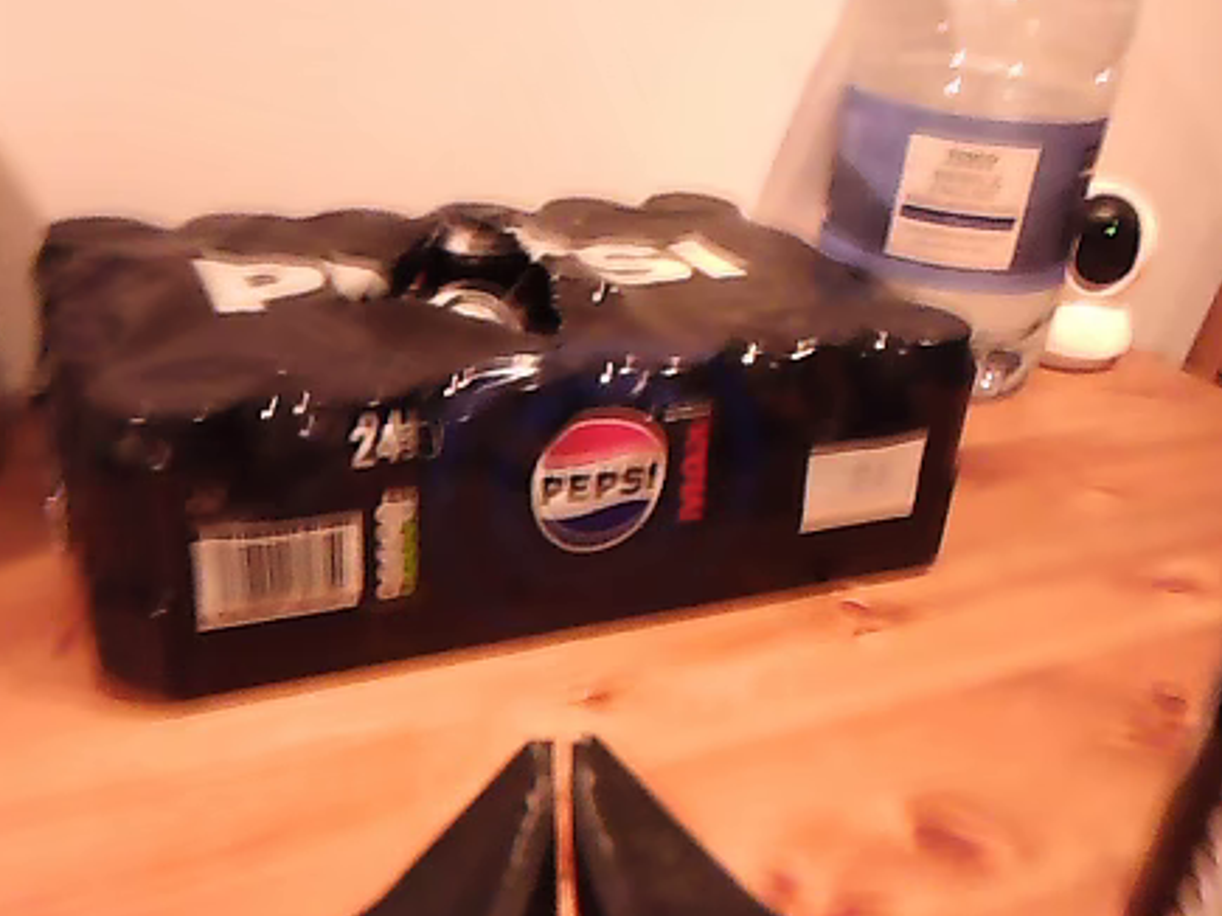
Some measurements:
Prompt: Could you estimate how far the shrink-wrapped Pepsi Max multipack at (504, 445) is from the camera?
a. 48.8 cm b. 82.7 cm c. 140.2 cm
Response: a. 48.8 cm

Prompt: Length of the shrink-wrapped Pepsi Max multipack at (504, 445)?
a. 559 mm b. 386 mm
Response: b. 386 mm

